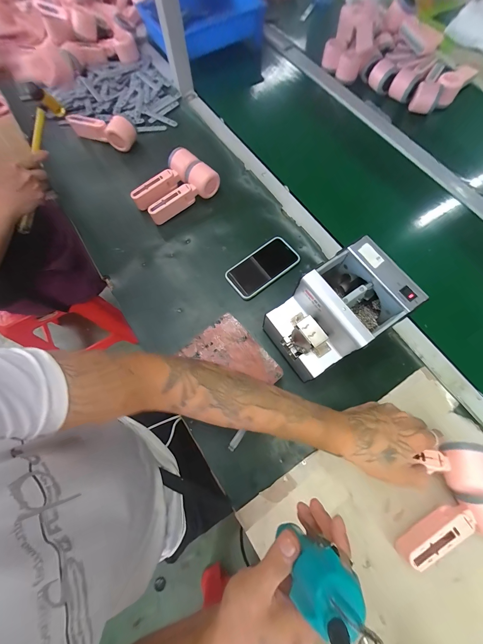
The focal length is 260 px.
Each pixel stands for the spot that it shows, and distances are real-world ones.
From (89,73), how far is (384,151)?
87.4 centimetres

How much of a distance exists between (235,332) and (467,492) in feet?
1.28

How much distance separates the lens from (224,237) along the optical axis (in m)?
0.54

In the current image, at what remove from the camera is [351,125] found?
0.78 meters

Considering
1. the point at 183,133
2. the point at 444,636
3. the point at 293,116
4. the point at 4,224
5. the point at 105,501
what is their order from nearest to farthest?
1. the point at 105,501
2. the point at 444,636
3. the point at 4,224
4. the point at 183,133
5. the point at 293,116

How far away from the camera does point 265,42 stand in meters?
0.78

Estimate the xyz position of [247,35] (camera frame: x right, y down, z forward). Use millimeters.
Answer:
(15, -773, 691)

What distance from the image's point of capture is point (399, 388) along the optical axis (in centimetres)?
44.6

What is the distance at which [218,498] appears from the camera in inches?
20.03

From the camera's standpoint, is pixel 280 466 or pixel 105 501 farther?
pixel 280 466

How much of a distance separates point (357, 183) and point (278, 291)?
28.70 inches

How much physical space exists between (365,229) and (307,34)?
0.70m

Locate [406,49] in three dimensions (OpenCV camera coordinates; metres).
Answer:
(0.441, -0.728, 0.684)

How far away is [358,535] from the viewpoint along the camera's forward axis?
387 mm

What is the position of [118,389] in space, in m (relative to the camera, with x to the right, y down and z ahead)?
(-0.130, 0.071, 0.270)

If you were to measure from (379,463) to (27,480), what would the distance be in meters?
0.36

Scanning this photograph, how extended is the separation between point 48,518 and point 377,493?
425 millimetres

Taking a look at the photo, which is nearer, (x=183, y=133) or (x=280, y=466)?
(x=280, y=466)

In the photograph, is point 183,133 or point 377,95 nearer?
point 183,133

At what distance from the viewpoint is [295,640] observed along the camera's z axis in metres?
0.21

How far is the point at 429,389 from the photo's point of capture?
445 millimetres

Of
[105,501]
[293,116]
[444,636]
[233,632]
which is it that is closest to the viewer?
[233,632]

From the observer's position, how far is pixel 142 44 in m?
0.65
